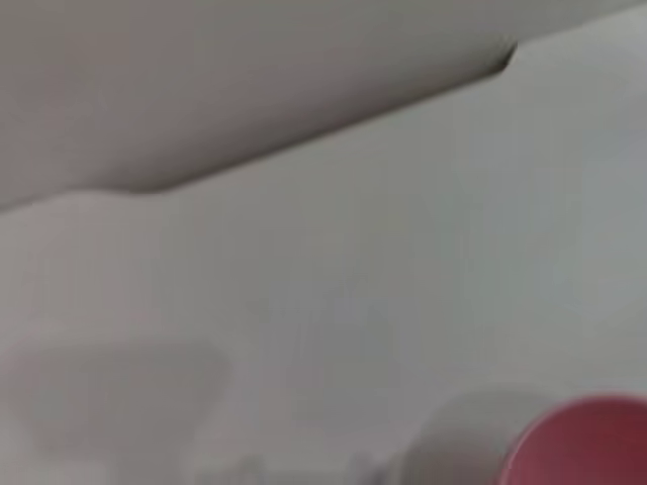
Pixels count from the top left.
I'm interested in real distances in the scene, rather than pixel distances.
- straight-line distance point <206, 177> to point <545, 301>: 242 millimetres
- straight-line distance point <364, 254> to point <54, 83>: 198 millimetres
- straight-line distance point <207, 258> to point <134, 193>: 82 millimetres
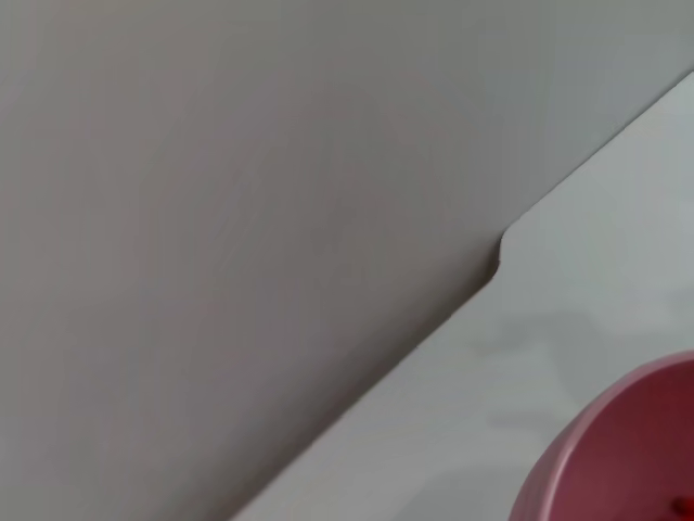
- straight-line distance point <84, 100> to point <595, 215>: 406 millimetres
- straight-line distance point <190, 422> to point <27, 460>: 84 millimetres
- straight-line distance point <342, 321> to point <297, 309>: 46 millimetres
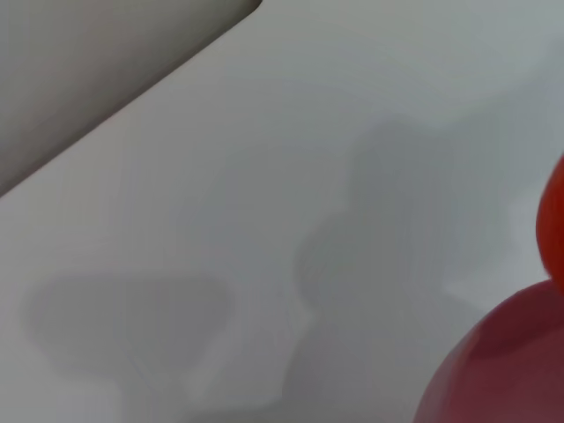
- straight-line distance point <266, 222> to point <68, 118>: 154 millimetres
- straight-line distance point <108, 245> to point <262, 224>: 89 millimetres
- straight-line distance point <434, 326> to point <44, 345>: 206 millimetres
